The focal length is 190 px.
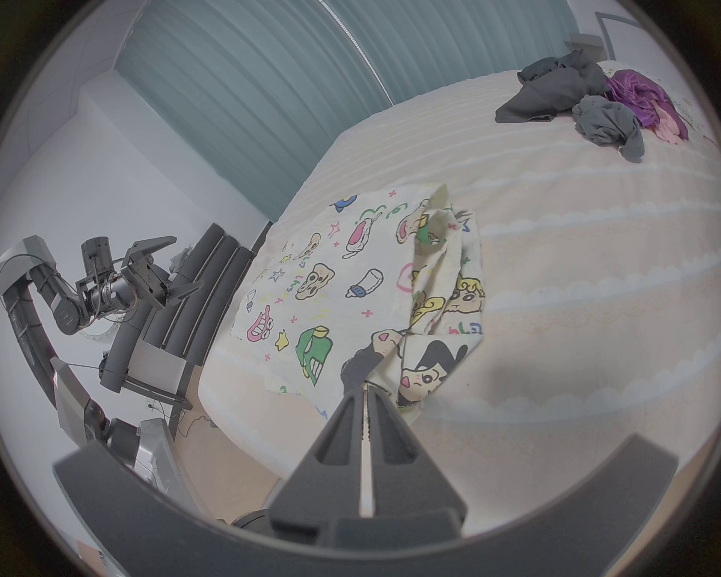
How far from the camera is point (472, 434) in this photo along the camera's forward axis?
3.41 inches

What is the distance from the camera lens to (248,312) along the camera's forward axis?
0.24m

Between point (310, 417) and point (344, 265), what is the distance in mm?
144

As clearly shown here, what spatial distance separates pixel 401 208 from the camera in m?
0.15

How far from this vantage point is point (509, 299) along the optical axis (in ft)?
0.39

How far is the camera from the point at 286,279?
0.23 metres

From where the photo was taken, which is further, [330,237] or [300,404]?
[330,237]

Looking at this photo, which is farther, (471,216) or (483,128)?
(483,128)

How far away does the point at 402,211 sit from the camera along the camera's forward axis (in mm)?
146

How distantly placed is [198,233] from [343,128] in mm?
1559

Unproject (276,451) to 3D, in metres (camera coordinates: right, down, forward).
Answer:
(-0.081, 0.155, 0.143)

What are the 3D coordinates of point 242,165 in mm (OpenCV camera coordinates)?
(-1150, -1195, 1504)

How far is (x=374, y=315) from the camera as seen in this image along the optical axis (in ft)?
0.43

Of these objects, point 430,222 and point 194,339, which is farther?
point 194,339

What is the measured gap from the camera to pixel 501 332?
0.11 metres

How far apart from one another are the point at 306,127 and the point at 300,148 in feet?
0.67

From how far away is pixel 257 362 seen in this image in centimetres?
22.3

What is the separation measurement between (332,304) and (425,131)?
1.577ft

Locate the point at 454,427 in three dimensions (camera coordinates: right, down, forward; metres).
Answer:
(0.056, 0.082, 0.094)

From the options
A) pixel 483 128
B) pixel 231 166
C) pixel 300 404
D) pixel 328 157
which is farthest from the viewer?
pixel 231 166

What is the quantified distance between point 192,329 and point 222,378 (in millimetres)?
1481

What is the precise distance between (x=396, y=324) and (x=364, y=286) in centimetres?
5.0

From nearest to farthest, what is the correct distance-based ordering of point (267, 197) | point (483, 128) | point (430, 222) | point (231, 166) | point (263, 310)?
point (430, 222) → point (263, 310) → point (483, 128) → point (231, 166) → point (267, 197)
